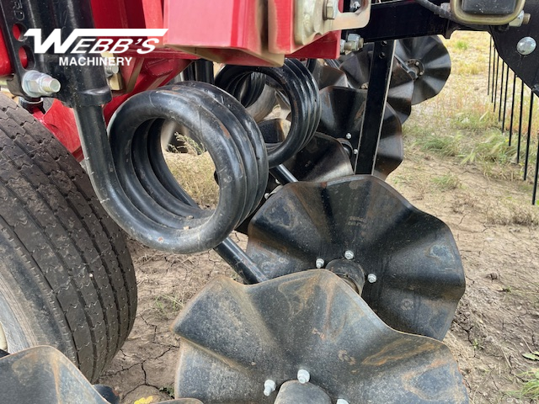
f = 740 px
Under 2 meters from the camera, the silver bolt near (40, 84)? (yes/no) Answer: yes
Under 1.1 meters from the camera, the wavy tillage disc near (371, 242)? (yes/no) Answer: no
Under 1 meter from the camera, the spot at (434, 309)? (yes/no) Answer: no
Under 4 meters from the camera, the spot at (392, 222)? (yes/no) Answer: yes
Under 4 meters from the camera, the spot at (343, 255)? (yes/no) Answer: yes
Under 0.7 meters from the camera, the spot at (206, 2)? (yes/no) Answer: no
